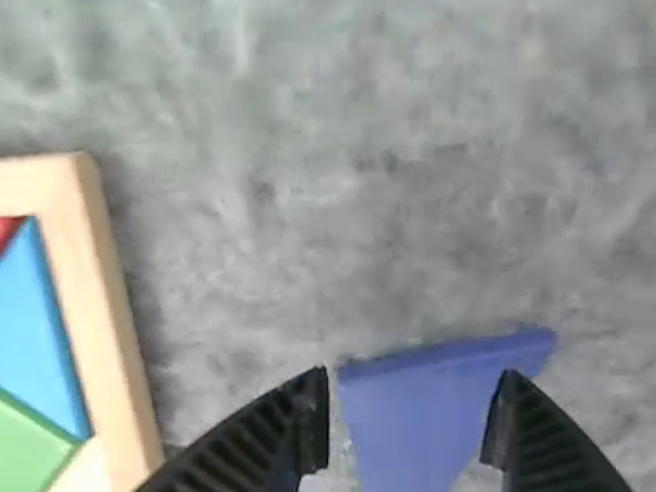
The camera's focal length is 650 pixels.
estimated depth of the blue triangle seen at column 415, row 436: 143 mm.
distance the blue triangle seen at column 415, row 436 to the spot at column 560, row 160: 67 mm.
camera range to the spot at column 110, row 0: 126 mm.
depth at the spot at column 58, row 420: 140 mm.
